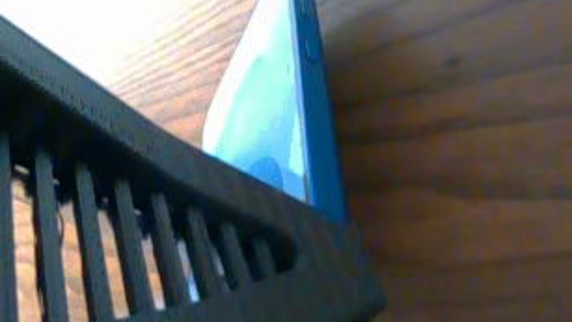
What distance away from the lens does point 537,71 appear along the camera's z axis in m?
0.142

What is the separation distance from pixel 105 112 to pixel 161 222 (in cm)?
1.6

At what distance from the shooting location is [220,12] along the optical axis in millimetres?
258

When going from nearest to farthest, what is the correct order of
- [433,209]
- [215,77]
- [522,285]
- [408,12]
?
[522,285] → [433,209] → [408,12] → [215,77]

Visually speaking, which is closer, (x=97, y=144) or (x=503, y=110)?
(x=97, y=144)

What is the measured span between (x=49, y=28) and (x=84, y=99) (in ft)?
1.389

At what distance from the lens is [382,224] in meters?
0.162

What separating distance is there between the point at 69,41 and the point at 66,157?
36.3 centimetres

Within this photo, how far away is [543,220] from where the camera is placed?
5.17 inches

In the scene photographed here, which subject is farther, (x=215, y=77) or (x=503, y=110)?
(x=215, y=77)

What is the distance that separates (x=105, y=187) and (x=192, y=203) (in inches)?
0.46

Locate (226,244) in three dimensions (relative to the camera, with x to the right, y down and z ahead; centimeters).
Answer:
(-0.8, 1.1, 8.0)

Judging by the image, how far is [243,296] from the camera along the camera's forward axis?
7.1 cm

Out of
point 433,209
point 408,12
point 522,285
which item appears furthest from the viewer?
point 408,12

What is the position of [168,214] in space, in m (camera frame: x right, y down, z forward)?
(-0.015, 0.007, 0.078)

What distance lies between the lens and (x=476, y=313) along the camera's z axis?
13.6 centimetres

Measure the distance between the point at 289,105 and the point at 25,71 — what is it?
0.068 m

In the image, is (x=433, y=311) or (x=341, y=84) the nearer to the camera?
(x=433, y=311)

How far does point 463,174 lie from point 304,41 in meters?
0.049

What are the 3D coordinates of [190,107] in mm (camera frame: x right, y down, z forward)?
(-41, -23, 257)

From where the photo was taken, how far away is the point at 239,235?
83 millimetres

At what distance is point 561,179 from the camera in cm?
13.1

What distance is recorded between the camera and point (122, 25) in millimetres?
341
